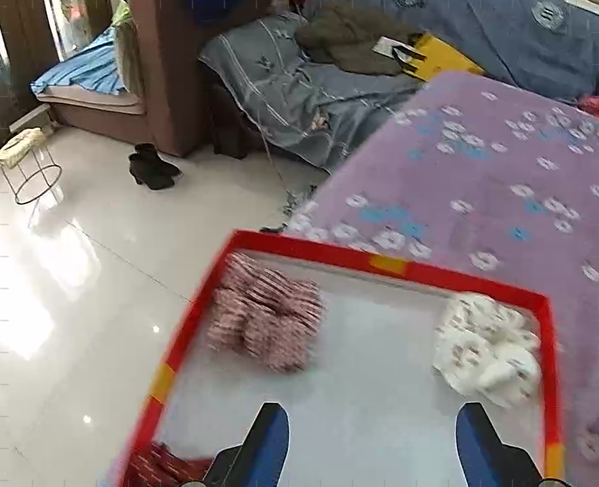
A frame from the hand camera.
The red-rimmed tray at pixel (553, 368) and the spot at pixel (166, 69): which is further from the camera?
The spot at pixel (166, 69) is more distant.
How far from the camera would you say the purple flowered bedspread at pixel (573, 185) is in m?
Its depth is about 0.42 metres.
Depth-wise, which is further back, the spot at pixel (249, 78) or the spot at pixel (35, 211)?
My answer is the spot at pixel (35, 211).
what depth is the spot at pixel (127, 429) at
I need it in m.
The camera is 1.02 metres from the spot at pixel (127, 429).
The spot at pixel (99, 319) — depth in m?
Approximately 1.31 metres.
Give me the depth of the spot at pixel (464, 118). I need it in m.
I'd say 0.52 metres.
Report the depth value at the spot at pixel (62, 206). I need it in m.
1.83 metres.
